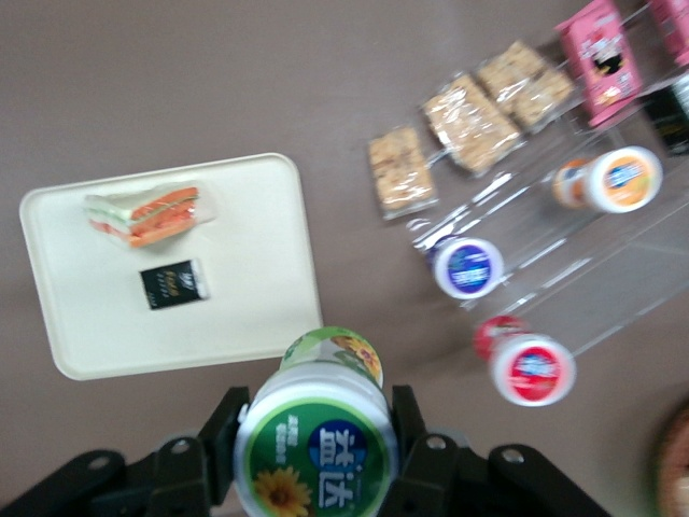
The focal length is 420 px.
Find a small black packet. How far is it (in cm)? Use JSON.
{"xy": [172, 284], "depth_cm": 53.4}
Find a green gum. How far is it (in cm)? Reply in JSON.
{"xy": [315, 443], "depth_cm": 12.8}
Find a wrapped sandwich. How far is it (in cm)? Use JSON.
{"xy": [145, 212], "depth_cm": 47.0}
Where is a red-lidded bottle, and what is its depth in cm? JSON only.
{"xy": [529, 368], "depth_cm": 31.6}
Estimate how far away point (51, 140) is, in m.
0.547
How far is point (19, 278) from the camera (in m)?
0.573
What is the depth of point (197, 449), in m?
0.104
